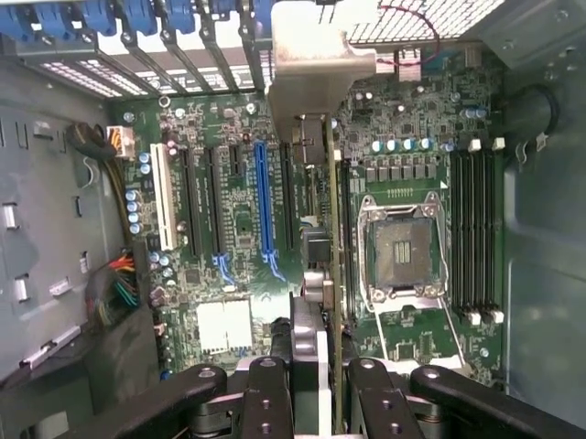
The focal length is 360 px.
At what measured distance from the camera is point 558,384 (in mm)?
260

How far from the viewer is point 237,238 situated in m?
0.31

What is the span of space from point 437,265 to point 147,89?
276 mm

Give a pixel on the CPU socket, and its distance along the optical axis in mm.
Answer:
(403, 247), 311 mm

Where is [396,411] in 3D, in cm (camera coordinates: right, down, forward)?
(2.3, 4.1, 7.9)

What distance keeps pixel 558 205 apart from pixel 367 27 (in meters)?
0.18

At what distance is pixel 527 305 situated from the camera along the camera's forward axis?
291 millimetres

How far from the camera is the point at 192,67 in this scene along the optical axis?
227mm

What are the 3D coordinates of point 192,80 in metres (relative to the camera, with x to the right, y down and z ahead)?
(-0.070, -0.102, 0.254)

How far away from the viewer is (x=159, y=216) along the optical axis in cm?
29.0

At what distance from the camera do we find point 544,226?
0.27 metres

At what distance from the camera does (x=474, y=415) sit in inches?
3.38

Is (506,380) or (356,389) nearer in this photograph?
(356,389)

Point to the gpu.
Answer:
(334, 230)

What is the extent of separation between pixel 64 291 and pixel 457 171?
0.30m

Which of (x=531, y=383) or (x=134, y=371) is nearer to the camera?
(x=134, y=371)

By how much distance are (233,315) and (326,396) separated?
20.9 cm

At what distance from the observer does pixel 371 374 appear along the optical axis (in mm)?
100
